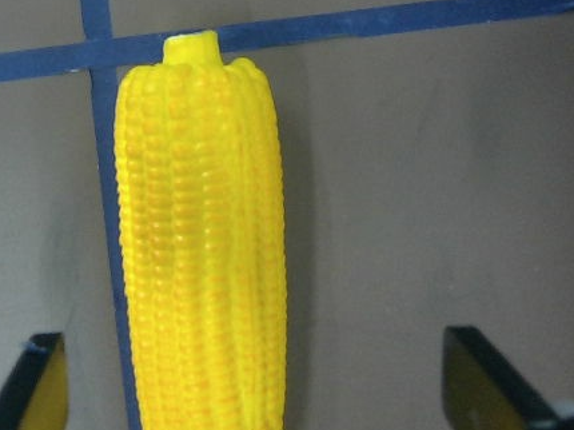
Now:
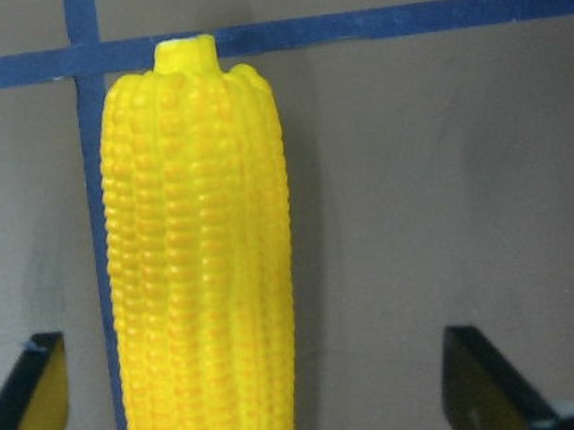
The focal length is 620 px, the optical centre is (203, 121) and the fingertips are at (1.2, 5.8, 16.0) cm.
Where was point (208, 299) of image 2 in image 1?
[210, 265]
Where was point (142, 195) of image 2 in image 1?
[152, 172]
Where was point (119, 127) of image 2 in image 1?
[132, 112]
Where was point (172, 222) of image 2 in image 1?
[179, 196]
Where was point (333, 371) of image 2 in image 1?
[321, 340]
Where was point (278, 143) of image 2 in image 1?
[273, 128]
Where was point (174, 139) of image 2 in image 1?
[181, 122]
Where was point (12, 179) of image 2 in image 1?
[31, 162]
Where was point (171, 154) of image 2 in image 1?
[178, 135]
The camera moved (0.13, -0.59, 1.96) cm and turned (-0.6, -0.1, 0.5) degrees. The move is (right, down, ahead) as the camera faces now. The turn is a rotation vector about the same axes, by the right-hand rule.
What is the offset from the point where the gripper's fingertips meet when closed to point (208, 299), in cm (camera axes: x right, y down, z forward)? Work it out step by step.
Match in image 1: (210, 265)
Lens distortion: small
Corrected for the turn = (210, 265) rotated by (0.6, 0.1, -0.5) degrees = (212, 258)
Shift in y = 258 - 299 = -41 px
Pixels from centre = 258 - 121 = 137 px
Depth = (focal length × move down - pixels from centre × move ahead) / shift = (620 × (-0.59) - 137 × 1.96) / (-41) = (-365.8 - 268.52) / (-41) = -634.32 / (-41) = 15.5 cm
Right of the camera = (x - centre x) × depth / focal length = (208 - 203) × 15.5 / 620 = 0.1 cm
Down from the camera = (y - centre y) × depth / focal length = (299 - 121) × 15.5 / 620 = 4.5 cm
Offset = (right, down, depth) - fingertips = (0.1, 4.5, 15.5) - (1.2, 5.8, 16.0) = (-1.1, -1.3, -0.5) cm
Would closing now pinch that exact spot? maybe
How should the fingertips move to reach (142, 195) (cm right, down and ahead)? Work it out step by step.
Match in image 1: (152, 172)
Lens distortion: small
Corrected for the turn = (152, 172) rotated by (0.6, 0.1, -0.5) degrees = (154, 166)
Shift in y = 166 - 195 = -29 px
Pixels from centre = 166 - 121 = 45 px
Depth = (focal length × move down - pixels from centre × move ahead) / shift = (620 × (-0.59) - 45 × 1.96) / (-29) = (-365.8 - 88.2) / (-29) = -454 / (-29) = 15.7 cm
Right of the camera = (x - centre x) × depth / focal length = (142 - 203) × 15.7 / 620 = -1.5 cm
Down from the camera = (y - centre y) × depth / focal length = (195 - 121) × 15.7 / 620 = 1.9 cm
Offset = (right, down, depth) - fingertips = (-1.5, 1.9, 15.7) - (1.2, 5.8, 16.0) = (-2.7, -3.9, -0.3) cm
Would closing now pinch that exact spot? no
